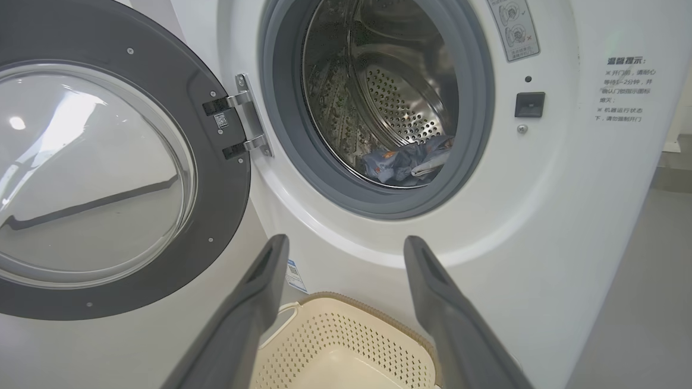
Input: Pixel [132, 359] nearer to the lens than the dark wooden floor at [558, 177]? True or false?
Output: I can't spot any dark wooden floor.
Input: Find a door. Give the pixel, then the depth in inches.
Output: [220, 161], 18.1 in
